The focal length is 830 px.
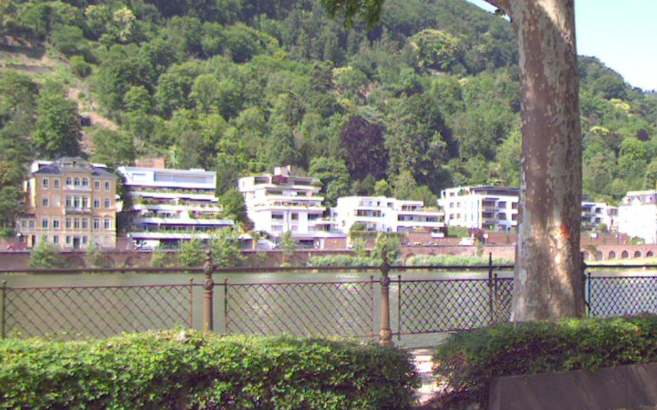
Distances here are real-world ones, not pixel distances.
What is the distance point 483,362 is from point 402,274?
455cm

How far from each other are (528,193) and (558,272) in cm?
93

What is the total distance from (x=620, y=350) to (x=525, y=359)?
1.18 m

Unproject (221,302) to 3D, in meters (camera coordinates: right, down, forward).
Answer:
(-1.29, 1.15, 10.18)

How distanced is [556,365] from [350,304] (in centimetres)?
417

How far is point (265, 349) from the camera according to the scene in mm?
5864

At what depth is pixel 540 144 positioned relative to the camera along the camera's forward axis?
925 centimetres

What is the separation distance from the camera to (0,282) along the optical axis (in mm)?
9030

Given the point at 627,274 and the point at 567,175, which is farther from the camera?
the point at 627,274

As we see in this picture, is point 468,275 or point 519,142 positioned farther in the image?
point 468,275

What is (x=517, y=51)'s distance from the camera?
9384mm

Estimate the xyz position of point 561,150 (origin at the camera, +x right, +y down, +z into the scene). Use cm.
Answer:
(265, -59, 931)

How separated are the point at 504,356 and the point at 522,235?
2.60m

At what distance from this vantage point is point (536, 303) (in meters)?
9.25

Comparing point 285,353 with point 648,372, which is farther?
point 648,372

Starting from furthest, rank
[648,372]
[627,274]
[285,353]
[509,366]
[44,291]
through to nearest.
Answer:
[627,274]
[44,291]
[648,372]
[509,366]
[285,353]

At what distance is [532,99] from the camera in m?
9.25

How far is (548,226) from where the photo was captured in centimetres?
930

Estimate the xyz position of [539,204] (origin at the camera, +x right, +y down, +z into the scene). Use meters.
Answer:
(2.39, -0.01, 9.32)

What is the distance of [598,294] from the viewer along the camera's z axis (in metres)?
13.1

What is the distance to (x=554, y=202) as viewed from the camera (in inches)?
366

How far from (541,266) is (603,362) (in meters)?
2.00

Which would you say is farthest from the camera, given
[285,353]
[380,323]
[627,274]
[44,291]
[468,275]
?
[627,274]
